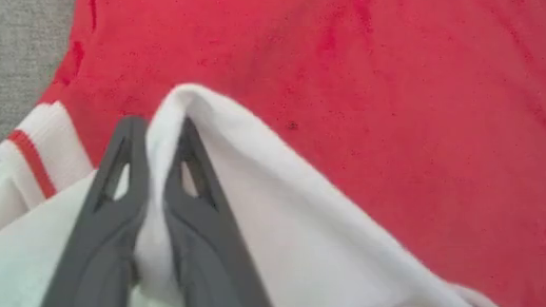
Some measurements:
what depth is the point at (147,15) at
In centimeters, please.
around 15.4cm
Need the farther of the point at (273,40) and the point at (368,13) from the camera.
the point at (368,13)
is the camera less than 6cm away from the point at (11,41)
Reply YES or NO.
NO
